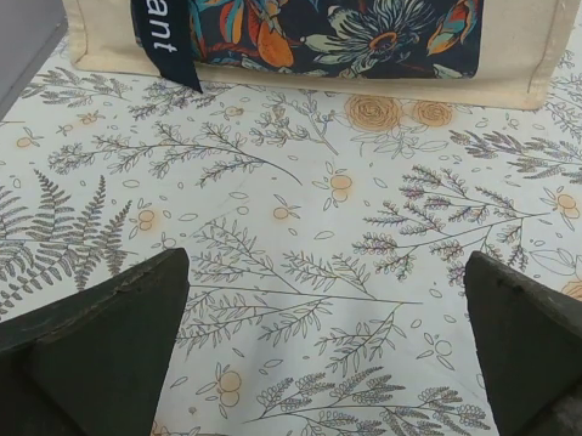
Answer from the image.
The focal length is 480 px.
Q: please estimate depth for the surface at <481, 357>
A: 0.128 m
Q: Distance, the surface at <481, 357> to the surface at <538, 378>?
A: 0.037 m
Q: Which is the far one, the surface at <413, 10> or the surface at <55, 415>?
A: the surface at <413, 10>
